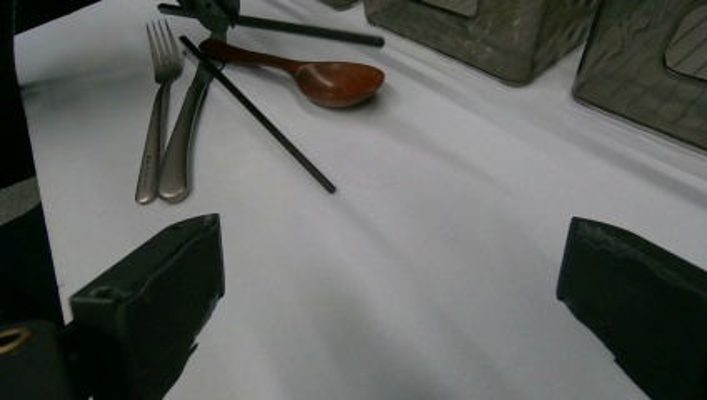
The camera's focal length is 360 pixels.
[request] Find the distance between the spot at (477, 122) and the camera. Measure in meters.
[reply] approximately 0.200 m
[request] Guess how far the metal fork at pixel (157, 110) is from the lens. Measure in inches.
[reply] approximately 10.4 in
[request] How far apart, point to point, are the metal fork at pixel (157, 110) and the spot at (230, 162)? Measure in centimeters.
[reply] approximately 9.3 cm
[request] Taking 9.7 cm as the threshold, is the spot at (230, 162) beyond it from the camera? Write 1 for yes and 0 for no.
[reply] 1
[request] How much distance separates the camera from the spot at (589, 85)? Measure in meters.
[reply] approximately 0.188 m
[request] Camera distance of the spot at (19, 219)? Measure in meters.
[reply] approximately 0.320 m
